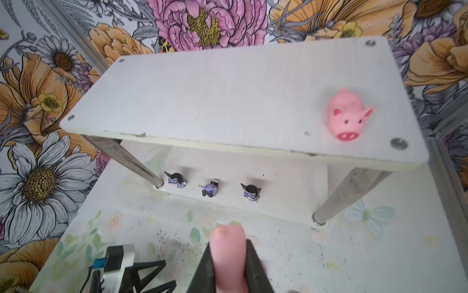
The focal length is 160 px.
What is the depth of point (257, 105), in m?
0.213
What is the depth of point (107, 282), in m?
0.290
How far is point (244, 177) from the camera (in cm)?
47.6
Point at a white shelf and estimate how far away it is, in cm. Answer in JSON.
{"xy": [228, 101], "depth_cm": 22.9}
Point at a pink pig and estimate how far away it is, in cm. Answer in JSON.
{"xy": [228, 256], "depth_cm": 7.9}
